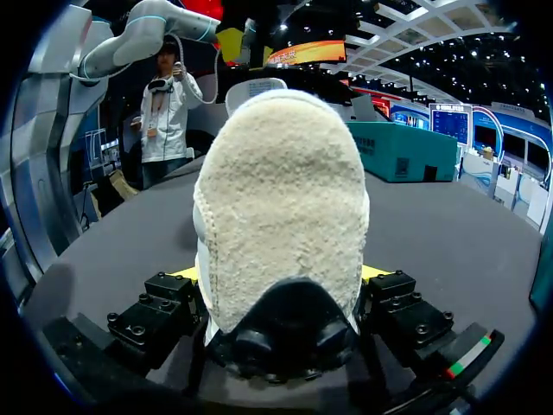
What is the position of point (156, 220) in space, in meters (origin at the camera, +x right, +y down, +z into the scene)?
(-0.192, 0.033, 0.237)

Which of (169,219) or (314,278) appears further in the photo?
(169,219)

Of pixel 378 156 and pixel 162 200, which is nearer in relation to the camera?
pixel 162 200

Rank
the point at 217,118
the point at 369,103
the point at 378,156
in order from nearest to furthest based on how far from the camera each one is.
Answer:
the point at 378,156 < the point at 369,103 < the point at 217,118

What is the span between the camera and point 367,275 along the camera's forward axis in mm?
84

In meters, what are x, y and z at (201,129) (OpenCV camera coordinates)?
(-1.111, -0.986, 2.299)

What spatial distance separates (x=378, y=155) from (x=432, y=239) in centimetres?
29.7

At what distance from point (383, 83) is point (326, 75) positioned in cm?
385.7

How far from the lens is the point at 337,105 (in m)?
2.396

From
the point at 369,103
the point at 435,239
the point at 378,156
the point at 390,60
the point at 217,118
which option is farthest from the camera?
the point at 390,60

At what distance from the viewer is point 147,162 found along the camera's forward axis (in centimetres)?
108.3

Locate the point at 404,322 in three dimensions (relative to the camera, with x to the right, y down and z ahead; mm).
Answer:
(45, 45, 44)

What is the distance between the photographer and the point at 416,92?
4.189 meters

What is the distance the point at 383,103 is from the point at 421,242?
6.255 meters

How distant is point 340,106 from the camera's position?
239.7 centimetres

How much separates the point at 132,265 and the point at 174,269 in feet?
0.189

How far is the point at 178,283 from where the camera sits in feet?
0.226

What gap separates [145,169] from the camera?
1.099 m

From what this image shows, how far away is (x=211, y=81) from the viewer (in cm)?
215.3

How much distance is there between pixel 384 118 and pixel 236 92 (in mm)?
3158

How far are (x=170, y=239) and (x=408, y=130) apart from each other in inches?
19.45

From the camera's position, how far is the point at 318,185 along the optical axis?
2.37 inches

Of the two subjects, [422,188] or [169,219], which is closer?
[169,219]
